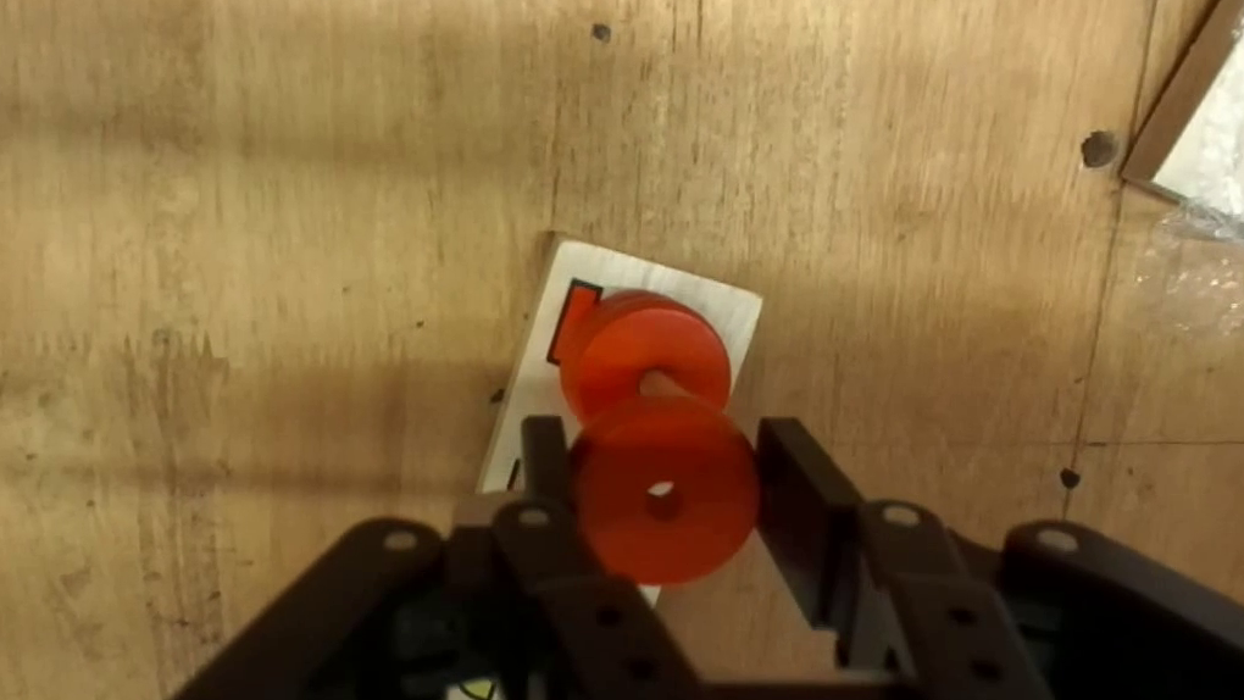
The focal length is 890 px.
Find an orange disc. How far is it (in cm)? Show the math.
Position in the image: (659, 455)
Edge pixels: (657, 396), (676, 582)
Span in the image = sqrt((676 - 657)**2 + (582 - 396)**2) = 187 px
Actual span ~ 3.4 cm
Depth = focal length * actual span / span in the image = 890 * 3.4 / 187 = 16.2 cm
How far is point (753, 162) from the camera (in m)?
0.223
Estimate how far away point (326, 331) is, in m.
0.223
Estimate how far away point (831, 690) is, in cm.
9.5
